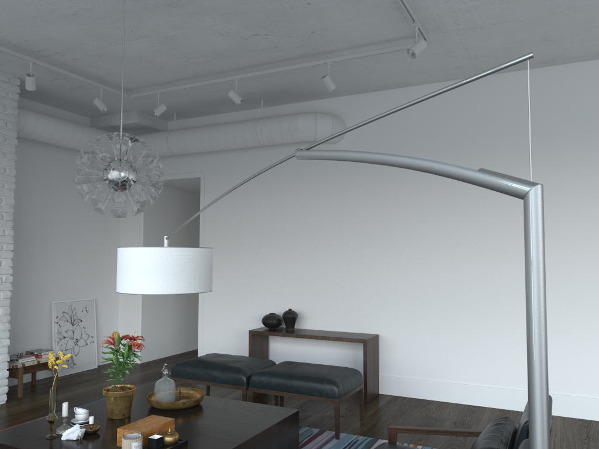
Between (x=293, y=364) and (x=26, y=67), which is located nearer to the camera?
(x=293, y=364)

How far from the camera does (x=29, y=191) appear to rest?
5960 mm

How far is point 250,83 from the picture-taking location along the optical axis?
5.41 m

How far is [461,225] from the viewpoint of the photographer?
516cm

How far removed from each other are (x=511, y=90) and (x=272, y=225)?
2.92m

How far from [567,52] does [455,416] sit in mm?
3371

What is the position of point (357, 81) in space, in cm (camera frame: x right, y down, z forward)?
(59, -147, 532)

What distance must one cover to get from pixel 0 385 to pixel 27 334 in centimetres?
99

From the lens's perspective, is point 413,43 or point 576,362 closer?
point 413,43

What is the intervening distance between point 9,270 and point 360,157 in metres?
4.98

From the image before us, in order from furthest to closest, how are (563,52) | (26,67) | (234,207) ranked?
1. (234,207)
2. (26,67)
3. (563,52)

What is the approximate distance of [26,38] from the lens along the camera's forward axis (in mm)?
4290

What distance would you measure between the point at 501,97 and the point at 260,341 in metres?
3.59

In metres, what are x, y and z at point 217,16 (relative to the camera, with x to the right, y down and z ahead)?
(-0.62, -1.56, 3.88)

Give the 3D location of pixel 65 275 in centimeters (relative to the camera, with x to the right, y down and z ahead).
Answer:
(-287, 63, 636)

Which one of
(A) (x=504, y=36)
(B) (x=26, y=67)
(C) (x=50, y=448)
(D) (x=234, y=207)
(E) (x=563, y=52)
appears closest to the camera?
(C) (x=50, y=448)

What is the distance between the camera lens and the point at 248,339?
224 inches

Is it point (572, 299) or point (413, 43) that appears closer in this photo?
point (413, 43)

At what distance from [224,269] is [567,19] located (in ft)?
14.4

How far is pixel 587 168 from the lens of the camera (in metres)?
4.70

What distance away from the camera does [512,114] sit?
16.4 feet

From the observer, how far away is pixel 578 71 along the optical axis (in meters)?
4.77

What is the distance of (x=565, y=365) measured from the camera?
468cm
